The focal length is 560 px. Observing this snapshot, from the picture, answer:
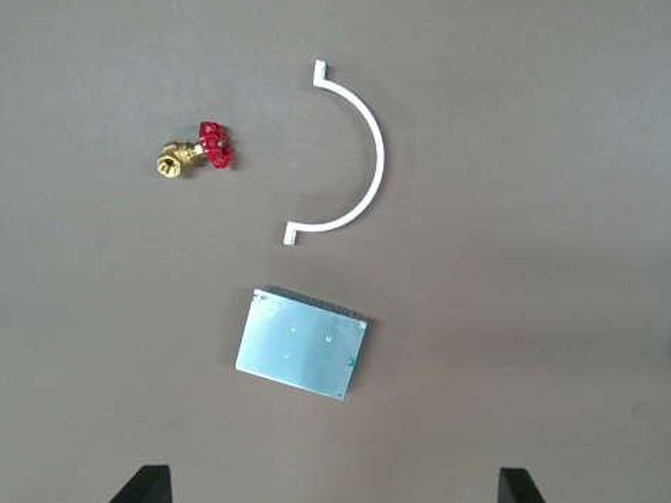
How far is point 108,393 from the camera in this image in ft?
2.272

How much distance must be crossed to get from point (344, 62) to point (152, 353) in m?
0.407

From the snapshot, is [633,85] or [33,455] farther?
[33,455]

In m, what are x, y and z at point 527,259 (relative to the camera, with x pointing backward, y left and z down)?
(-0.623, -0.219, 0.009)

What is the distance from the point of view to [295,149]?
62.7 centimetres

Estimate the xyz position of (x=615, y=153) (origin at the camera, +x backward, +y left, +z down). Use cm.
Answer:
(-59.6, -30.8, -10.8)

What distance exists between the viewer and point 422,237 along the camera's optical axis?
2.065 feet

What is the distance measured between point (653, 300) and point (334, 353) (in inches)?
14.73

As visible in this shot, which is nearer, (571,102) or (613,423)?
(571,102)

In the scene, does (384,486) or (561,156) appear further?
(384,486)

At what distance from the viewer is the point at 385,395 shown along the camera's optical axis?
662 mm

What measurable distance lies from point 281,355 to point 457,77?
14.16 inches

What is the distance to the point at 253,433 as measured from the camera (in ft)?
2.245

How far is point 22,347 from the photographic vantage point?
27.26 inches

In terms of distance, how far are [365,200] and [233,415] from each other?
311 millimetres

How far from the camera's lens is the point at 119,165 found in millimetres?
647

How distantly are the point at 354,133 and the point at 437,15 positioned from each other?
0.150 metres

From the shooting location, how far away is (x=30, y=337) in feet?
2.262

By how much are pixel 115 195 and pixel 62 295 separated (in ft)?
0.461

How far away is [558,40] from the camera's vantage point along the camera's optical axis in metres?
0.585

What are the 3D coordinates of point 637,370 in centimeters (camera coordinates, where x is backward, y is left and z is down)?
(-63.0, -36.0, 14.2)

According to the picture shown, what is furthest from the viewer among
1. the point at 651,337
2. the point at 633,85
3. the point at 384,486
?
the point at 384,486

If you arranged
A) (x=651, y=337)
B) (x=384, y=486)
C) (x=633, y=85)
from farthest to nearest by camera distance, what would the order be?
(x=384, y=486), (x=651, y=337), (x=633, y=85)
